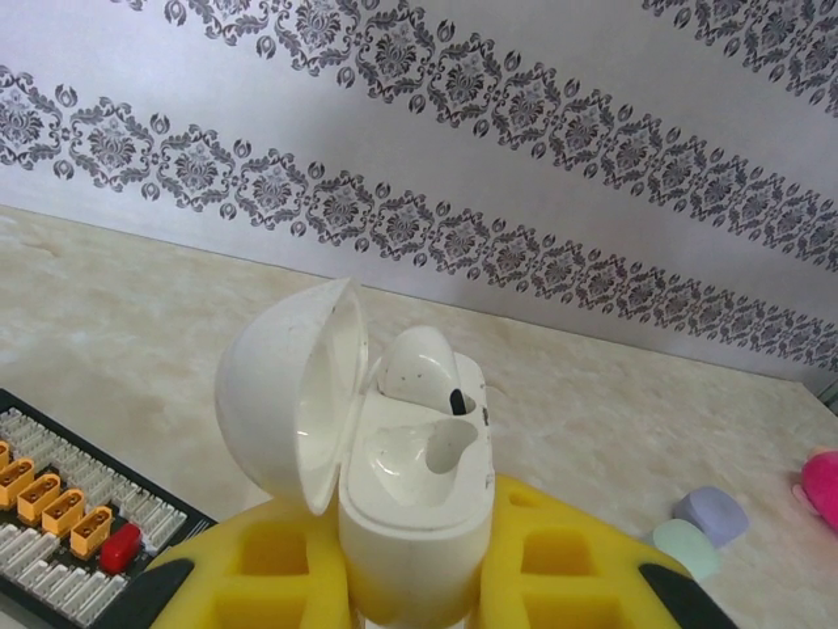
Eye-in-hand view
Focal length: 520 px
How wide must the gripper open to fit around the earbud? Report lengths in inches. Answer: Close to 0.5 inches.
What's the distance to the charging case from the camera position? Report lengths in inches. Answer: Roughly 2.3 inches from the viewpoint.
